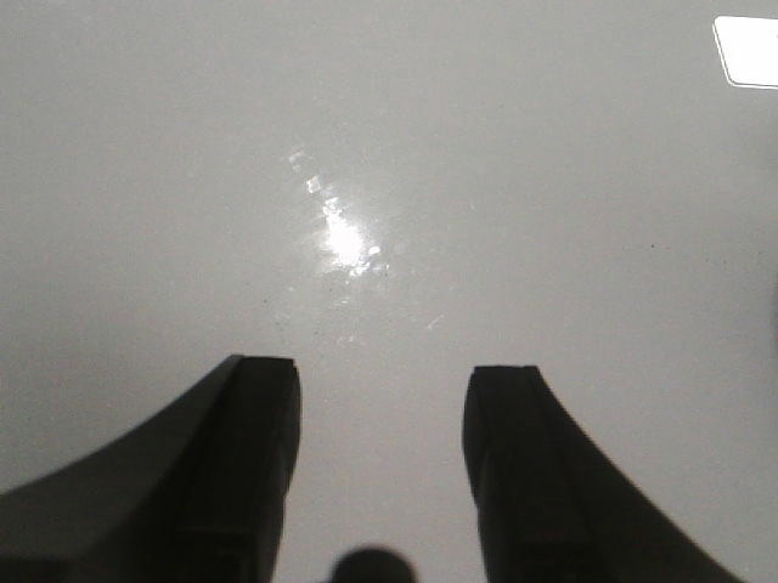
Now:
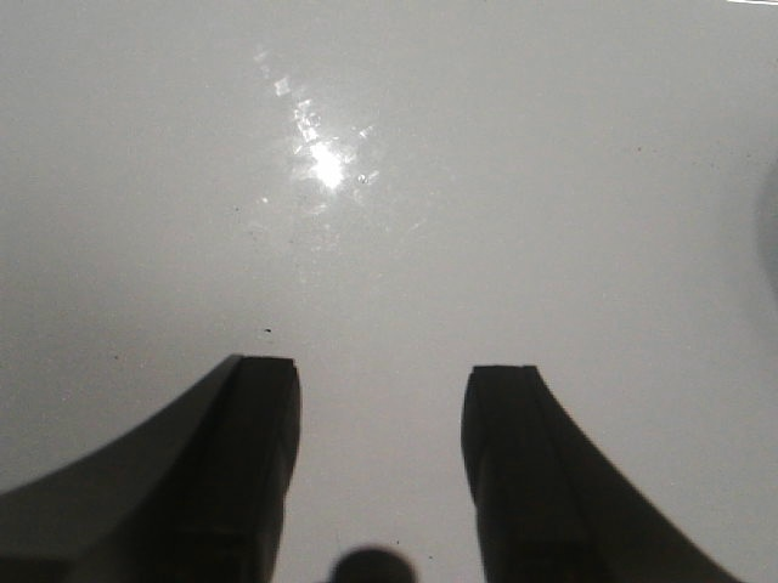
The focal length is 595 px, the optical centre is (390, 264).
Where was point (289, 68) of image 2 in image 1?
[319, 168]
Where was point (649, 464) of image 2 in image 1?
hidden
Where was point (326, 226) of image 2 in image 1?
[349, 316]
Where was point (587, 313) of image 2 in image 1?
[605, 409]
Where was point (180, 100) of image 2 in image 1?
[217, 196]
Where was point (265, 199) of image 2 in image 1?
[291, 288]
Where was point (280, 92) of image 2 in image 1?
[312, 190]
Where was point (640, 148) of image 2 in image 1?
[651, 247]
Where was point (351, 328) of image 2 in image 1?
[372, 418]
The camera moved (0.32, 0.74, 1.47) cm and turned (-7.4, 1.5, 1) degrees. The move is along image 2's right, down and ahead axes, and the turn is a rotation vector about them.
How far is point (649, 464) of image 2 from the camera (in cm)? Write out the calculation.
Match in image 1: hidden, so can't triangulate
Depth ≈ 29.1 cm
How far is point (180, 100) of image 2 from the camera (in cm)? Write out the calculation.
Match in image 1: (217, 196)
Lens distortion: small
With the camera's turn undone = (217, 196) rotated by (7.4, -1.5, -1) degrees = (194, 119)
Disparity in y = 119 − 100 = 19 px
Pixels from centre = 119 − 264 = -145 px
Depth = (focal length × move down − pixels from centre × move ahead) / disparity = (595 × 0.74 − (-145) × 1.47) / 19 = (440.3 − (-213.15)) / 19 = 653.45 / 19 = 34.4 cm
